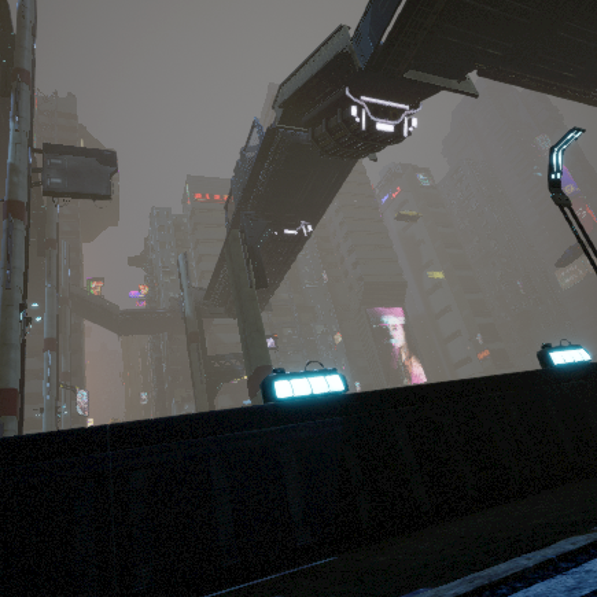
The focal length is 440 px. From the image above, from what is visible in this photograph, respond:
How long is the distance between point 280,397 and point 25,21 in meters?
30.7

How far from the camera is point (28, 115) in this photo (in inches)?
918

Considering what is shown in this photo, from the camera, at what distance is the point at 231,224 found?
2840 cm

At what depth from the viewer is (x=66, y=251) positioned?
5310 cm

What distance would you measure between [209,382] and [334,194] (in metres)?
19.2

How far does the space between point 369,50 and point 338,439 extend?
13.6 m

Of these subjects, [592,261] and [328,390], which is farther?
[592,261]

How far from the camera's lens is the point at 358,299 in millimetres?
77251

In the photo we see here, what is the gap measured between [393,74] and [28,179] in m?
18.2

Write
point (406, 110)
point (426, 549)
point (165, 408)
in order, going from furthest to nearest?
1. point (165, 408)
2. point (406, 110)
3. point (426, 549)

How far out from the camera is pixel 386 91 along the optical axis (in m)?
18.4

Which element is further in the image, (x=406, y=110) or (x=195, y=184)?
(x=195, y=184)

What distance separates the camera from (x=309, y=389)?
6.29 meters

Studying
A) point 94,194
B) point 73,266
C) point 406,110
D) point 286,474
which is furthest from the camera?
point 73,266

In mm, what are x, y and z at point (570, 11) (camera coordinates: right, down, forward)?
(9481, -9999, 15688)

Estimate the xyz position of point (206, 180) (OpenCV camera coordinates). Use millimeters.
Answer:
(-15755, -20044, 75791)

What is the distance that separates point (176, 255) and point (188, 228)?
23.8 feet

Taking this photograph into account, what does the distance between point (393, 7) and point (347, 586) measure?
15.4 metres

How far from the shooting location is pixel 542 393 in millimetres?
7820

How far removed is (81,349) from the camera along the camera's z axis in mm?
58554

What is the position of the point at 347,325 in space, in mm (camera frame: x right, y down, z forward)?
(8719, 4962, 77962)

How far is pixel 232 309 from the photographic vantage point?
35136 mm

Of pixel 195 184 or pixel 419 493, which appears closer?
pixel 419 493
